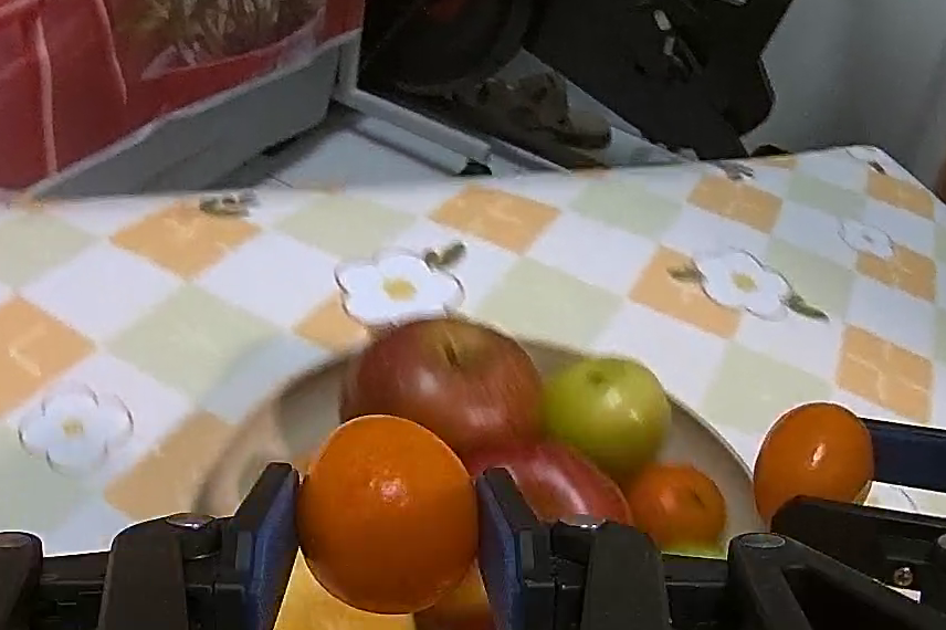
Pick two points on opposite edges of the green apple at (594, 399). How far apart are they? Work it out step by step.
Physical size ~ 4.5 cm
Endpoints: (555, 373), (663, 446)
Size in the image = sqrt((663 - 555)**2 + (446 - 373)**2) = 130 px
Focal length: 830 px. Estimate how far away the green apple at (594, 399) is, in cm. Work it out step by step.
Depth = focal length * physical size / size in the image = 830 * 4.5 / 130 = 28.7 cm
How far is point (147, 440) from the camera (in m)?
0.293
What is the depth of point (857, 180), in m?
0.508
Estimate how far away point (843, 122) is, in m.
1.264
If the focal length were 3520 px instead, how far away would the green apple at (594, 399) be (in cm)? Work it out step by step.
Depth = focal length * physical size / size in the image = 3520 * 4.5 / 130 = 121.8 cm
